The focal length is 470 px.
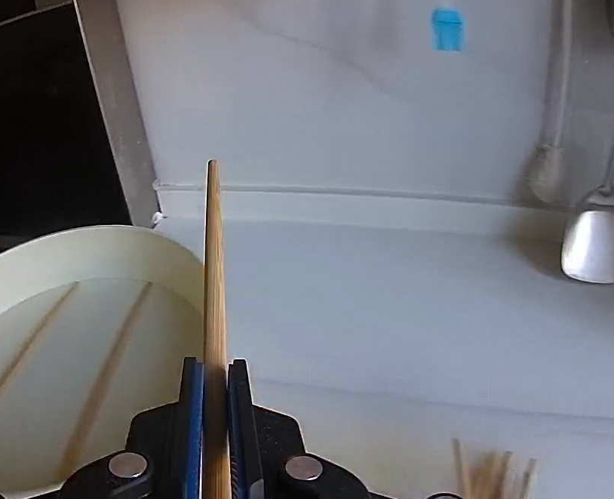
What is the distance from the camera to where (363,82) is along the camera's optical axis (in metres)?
0.46

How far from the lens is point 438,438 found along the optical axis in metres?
0.30

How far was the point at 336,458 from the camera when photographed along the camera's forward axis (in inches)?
11.30

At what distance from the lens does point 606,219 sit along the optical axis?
403mm

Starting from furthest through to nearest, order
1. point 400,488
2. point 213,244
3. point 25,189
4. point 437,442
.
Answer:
point 25,189 > point 437,442 > point 400,488 > point 213,244

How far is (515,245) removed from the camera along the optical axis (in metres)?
0.50

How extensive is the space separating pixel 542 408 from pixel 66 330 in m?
0.41

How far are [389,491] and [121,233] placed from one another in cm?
31.8

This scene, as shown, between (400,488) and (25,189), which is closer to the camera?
(400,488)

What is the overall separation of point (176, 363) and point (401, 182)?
1.036 feet

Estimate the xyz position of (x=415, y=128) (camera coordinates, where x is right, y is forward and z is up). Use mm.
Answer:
(120, 477, 128)

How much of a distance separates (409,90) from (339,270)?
0.658 ft

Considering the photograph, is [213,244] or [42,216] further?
[42,216]

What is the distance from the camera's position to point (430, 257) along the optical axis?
48.4cm

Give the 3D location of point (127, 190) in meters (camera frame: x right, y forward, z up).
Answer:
(-0.200, 0.491, 0.068)

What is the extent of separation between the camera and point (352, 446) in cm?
29.5

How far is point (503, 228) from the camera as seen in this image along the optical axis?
508 millimetres

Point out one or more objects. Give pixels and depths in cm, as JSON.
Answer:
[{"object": "blue silicone brush", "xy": [447, 27], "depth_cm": 35.6}, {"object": "white cutting board", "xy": [587, 457], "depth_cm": 26.9}, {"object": "shiny steel spatula", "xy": [598, 238], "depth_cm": 41.0}]
